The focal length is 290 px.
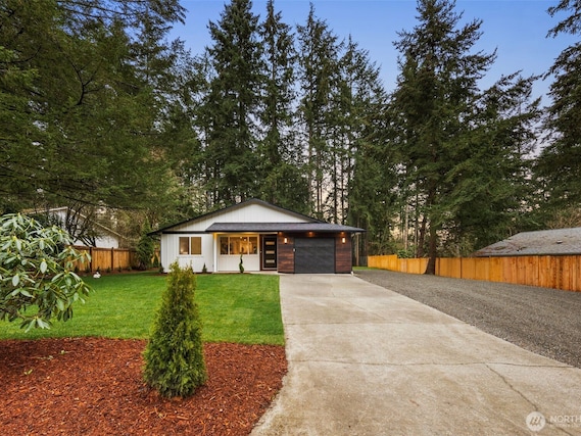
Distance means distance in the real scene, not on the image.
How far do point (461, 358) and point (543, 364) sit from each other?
98 centimetres

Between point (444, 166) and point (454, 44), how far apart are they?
6.64 metres

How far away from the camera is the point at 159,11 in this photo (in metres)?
9.52

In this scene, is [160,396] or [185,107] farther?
[185,107]

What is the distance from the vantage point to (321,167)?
85.5 feet

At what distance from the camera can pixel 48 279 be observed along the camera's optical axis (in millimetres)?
3208

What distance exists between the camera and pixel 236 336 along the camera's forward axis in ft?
14.6

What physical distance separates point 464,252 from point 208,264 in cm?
2147

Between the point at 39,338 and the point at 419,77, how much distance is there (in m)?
18.1

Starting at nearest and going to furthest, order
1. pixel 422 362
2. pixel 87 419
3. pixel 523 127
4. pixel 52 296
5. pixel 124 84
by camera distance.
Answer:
pixel 87 419 → pixel 52 296 → pixel 422 362 → pixel 124 84 → pixel 523 127

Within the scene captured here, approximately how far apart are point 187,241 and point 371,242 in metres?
20.3

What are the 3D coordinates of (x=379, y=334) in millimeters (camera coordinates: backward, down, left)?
(-4740, 1913, -1461)

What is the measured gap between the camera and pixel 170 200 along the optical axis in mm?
12353

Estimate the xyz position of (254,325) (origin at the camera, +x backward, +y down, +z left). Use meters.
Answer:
(-5.13, 1.90, 0.63)

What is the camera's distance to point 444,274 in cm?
1716

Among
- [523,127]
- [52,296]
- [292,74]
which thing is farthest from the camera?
[292,74]

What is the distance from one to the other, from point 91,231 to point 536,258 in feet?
74.6

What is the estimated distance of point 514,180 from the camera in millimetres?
15801

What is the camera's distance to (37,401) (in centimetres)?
249

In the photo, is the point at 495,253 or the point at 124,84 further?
the point at 495,253

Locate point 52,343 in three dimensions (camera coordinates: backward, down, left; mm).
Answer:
(-3877, 1670, 3160)

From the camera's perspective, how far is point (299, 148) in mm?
27026

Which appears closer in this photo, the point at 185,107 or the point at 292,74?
the point at 185,107
